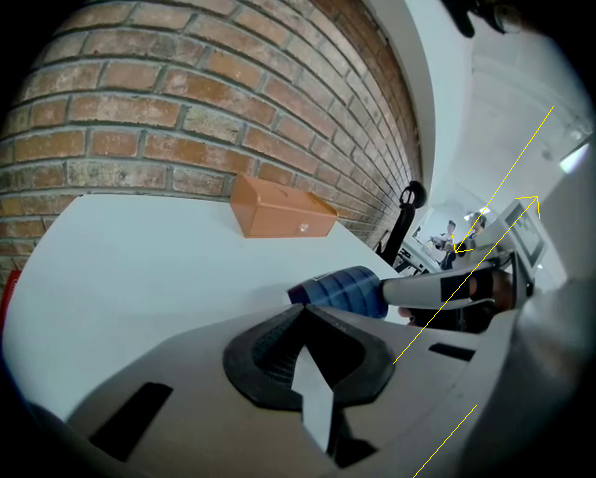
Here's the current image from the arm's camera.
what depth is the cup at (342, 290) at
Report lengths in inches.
About 4.9 inches from the camera.
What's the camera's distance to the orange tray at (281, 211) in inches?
Estimated at 9.8 inches.
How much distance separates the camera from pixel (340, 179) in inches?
The depth is 19.7 inches.
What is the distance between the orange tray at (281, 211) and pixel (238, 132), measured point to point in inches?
Best guess: 7.5 inches.
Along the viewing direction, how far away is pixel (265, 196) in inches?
Roughly 10.0 inches from the viewpoint.
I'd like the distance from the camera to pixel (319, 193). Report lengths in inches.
Maybe 19.2 inches.
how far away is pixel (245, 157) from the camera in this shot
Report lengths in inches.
10.8 inches or so.
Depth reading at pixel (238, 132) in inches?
About 9.2 inches.
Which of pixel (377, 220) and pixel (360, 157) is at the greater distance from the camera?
Pixel (377, 220), it's more distant.
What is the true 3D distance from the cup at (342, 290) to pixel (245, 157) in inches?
Close to 12.4 inches.
